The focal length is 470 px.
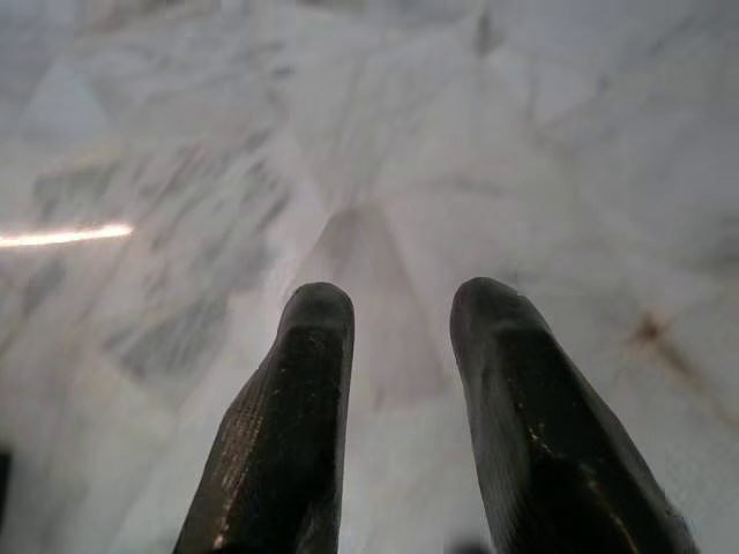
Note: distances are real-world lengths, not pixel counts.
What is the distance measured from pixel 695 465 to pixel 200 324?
2.466ft

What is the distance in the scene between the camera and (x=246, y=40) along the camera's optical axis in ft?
3.13

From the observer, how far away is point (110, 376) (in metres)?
0.78

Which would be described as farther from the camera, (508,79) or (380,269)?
(508,79)

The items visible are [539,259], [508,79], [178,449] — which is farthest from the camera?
[508,79]

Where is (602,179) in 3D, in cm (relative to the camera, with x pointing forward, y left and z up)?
(81.9, -39.5, 17.5)

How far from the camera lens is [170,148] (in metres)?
0.88

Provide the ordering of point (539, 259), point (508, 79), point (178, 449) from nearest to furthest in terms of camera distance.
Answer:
point (178, 449)
point (539, 259)
point (508, 79)

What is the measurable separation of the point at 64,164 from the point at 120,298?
0.31 meters

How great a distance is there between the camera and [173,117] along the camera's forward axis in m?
0.90

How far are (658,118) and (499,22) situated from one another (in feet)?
1.14

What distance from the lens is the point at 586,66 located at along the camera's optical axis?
0.87 m

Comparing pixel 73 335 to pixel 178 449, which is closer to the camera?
pixel 178 449

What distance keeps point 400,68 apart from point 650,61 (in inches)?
18.15

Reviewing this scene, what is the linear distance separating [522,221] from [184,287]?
584mm

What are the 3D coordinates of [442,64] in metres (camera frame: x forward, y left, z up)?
(0.897, -0.130, 0.412)

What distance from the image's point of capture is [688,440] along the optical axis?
65.9 centimetres

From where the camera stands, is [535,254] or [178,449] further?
[535,254]

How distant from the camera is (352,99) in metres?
0.89

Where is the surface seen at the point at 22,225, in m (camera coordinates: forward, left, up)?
(0.860, 0.645, 0.100)

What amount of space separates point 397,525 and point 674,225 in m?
0.66

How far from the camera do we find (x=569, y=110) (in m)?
0.85

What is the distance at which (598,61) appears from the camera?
0.87 m
